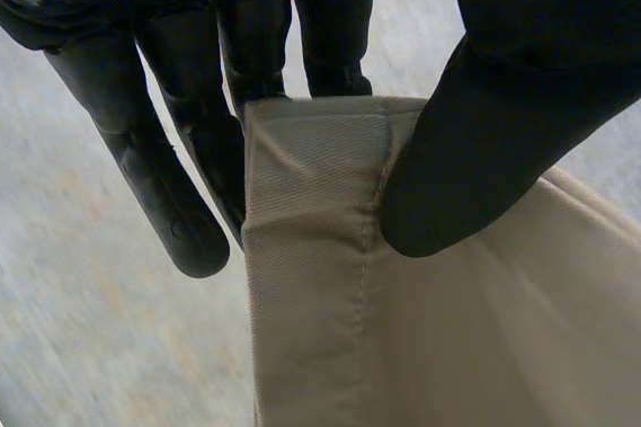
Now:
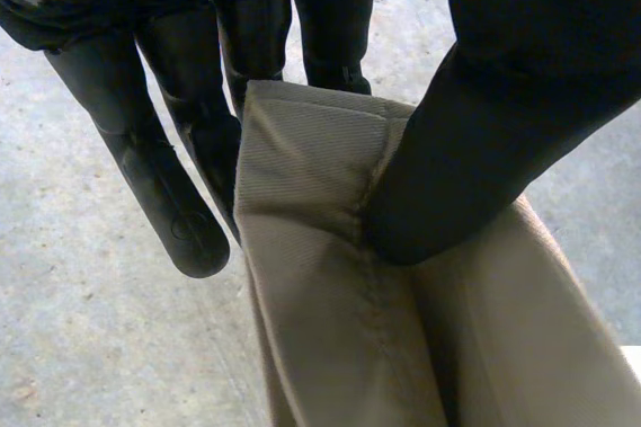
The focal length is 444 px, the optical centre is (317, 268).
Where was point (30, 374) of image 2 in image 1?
[228, 345]
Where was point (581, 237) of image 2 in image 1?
out of view
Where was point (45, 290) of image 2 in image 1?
[228, 277]
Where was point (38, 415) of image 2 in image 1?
[239, 375]
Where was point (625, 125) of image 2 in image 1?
out of view
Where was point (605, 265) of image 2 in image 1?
out of view
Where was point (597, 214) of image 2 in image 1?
out of view
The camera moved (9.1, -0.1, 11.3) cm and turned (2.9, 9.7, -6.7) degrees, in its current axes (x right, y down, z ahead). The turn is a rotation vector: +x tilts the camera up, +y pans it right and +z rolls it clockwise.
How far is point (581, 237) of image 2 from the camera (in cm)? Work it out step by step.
Match in image 1: out of view, so can't triangulate
Depth by eye ≈ 95.5 cm
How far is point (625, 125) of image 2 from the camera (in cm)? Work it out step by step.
Match in image 1: out of view, so can't triangulate
Depth by eye ≈ 105.1 cm
